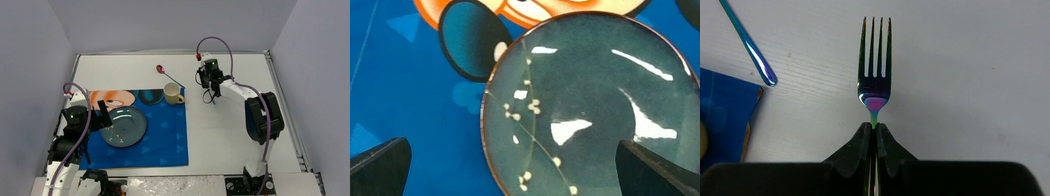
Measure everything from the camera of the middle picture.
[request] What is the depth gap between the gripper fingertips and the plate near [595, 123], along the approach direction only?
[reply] ~4.8 inches
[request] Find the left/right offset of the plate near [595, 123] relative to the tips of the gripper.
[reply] right 2.8 inches
